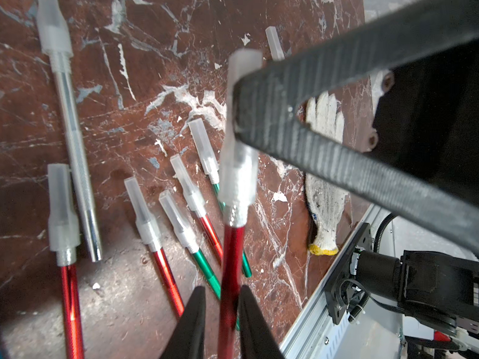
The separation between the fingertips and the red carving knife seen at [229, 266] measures 3.0cm.
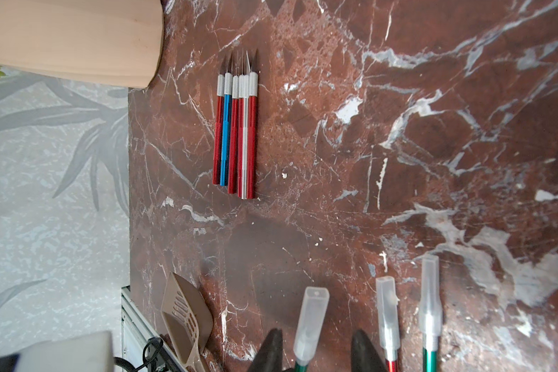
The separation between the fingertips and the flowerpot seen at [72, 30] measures 43.6cm.
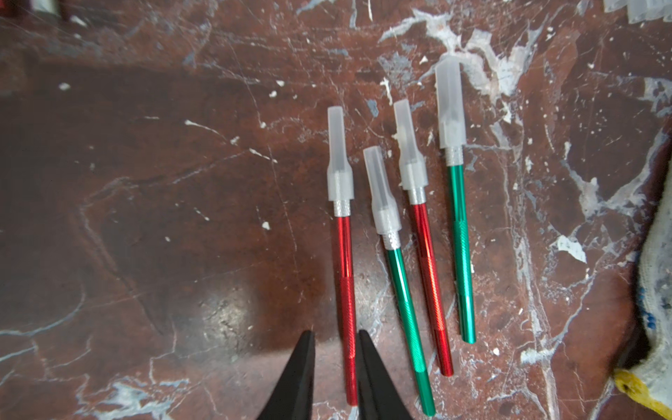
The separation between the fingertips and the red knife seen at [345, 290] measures 2.7cm.
